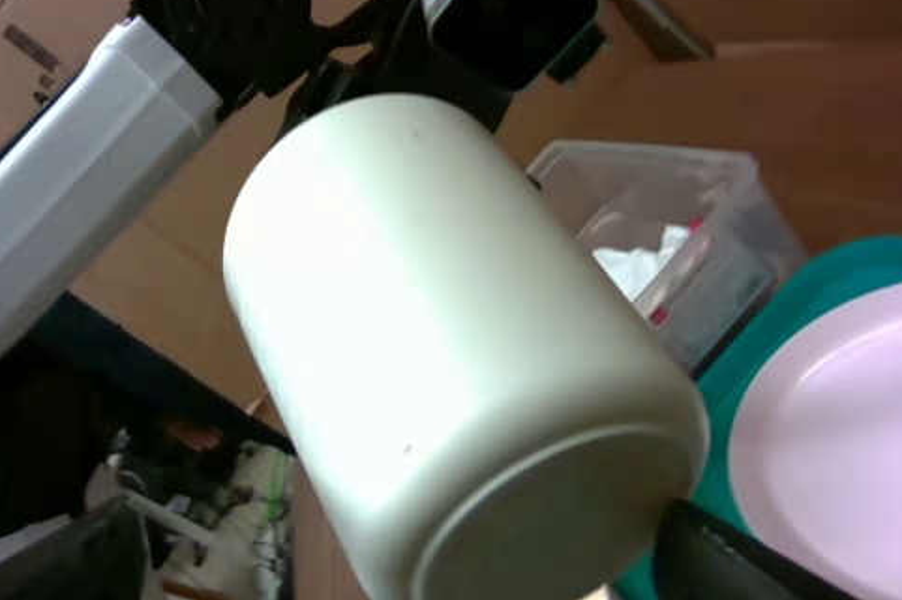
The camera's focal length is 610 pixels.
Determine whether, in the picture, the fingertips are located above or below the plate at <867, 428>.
Below
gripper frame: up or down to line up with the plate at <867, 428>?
Down
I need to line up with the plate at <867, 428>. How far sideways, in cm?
Right 25.3 cm
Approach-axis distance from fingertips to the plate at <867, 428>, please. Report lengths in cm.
20.0 cm
